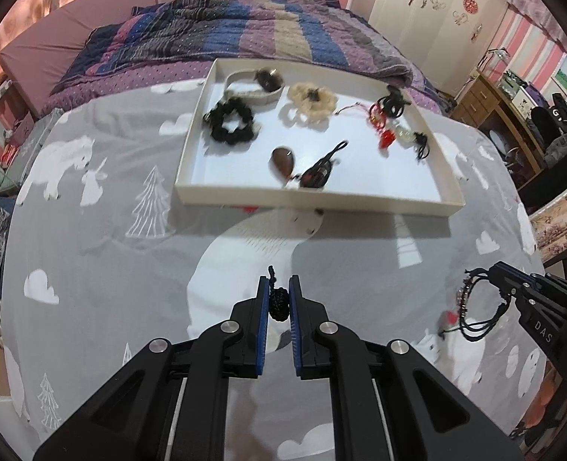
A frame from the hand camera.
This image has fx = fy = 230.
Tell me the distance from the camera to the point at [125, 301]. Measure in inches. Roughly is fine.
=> 6 inches
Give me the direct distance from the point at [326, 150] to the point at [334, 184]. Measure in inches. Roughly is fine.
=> 2 inches
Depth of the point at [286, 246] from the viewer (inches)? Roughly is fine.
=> 8 inches
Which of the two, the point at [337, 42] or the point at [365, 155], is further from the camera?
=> the point at [337, 42]
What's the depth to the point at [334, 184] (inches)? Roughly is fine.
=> 9 inches
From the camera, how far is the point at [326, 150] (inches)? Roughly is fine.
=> 10 inches
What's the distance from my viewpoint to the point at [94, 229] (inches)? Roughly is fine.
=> 7 inches
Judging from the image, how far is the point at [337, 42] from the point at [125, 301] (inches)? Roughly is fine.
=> 53 inches
